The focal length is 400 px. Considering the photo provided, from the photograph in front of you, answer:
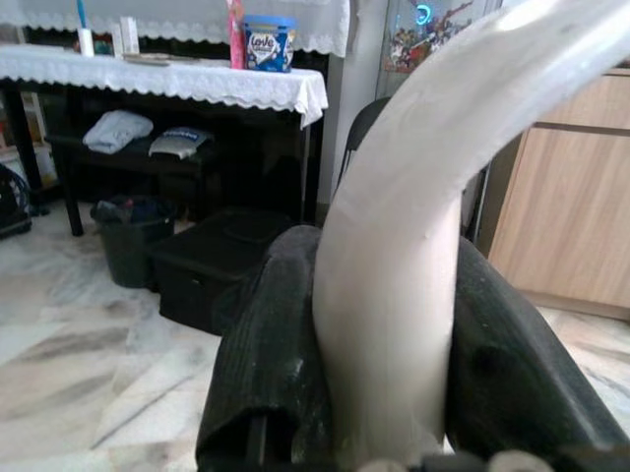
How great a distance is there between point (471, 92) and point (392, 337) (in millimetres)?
40

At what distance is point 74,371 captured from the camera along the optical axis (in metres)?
1.00

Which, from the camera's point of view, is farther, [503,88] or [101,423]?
[101,423]

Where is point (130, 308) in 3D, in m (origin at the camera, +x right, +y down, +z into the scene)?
(-0.584, 0.257, 1.238)

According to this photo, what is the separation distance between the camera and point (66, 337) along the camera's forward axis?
1100 mm

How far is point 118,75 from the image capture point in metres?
1.36

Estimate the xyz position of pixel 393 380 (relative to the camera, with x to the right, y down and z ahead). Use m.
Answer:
(0.012, 0.023, 0.058)

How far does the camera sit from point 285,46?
50.23 inches

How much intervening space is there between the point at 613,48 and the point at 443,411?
62mm

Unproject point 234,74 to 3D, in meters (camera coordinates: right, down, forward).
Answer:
(-0.260, -0.495, 1.273)

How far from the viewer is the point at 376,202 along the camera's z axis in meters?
0.06

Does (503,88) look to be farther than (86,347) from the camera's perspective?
No

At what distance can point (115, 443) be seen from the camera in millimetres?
852

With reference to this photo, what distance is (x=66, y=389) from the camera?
0.95 m

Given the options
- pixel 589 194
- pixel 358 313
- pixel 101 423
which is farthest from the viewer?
pixel 589 194

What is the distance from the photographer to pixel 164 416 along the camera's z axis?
91.7 centimetres

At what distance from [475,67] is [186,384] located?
1.09 m

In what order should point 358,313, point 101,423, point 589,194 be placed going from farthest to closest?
1. point 589,194
2. point 101,423
3. point 358,313

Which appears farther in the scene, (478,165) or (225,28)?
(225,28)

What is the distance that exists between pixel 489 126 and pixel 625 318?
1767 mm

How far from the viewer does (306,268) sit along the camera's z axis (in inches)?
2.66

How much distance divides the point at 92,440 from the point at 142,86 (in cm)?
108.0
